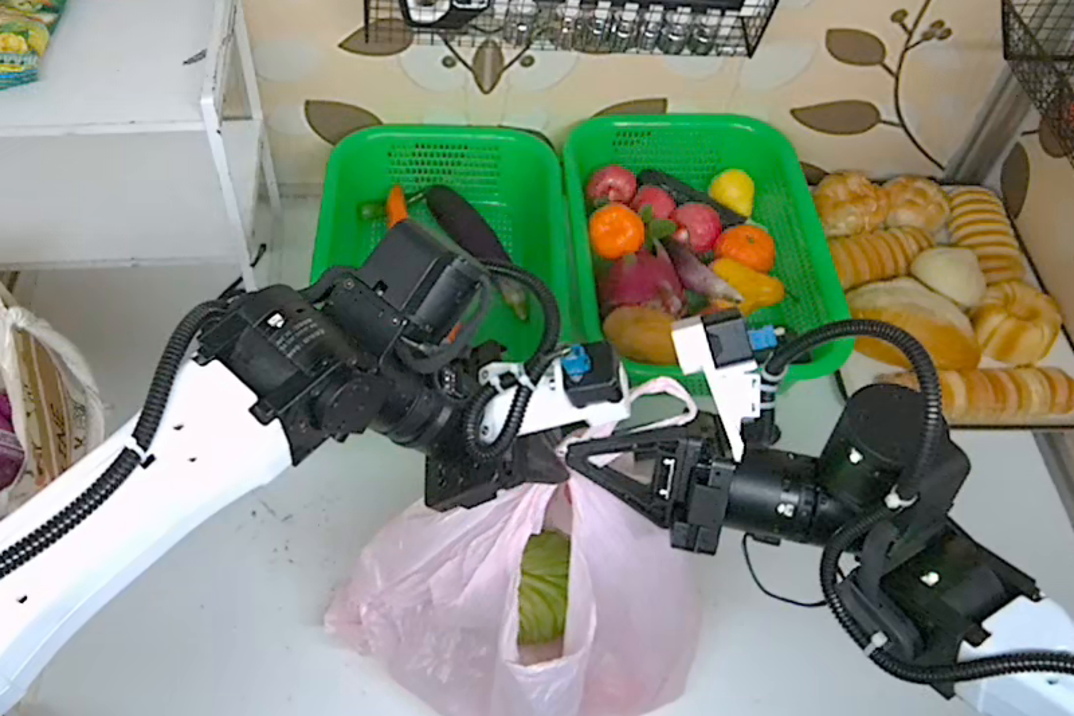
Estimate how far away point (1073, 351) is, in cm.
105.0
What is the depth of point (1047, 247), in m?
1.124
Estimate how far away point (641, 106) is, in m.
1.173
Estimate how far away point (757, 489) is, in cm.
61.8
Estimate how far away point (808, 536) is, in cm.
61.7
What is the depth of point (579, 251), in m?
1.049
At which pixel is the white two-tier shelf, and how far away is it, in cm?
(138, 136), 82.5 cm
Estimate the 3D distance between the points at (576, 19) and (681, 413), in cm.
40.1
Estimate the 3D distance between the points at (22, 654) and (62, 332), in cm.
40.6
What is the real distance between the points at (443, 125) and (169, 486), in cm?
79.2
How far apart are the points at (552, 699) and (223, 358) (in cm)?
33.4
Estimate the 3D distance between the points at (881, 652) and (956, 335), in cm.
55.8
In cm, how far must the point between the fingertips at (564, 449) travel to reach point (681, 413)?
8.1
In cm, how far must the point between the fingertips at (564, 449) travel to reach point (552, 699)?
16.2
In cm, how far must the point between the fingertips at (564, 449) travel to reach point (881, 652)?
22.0
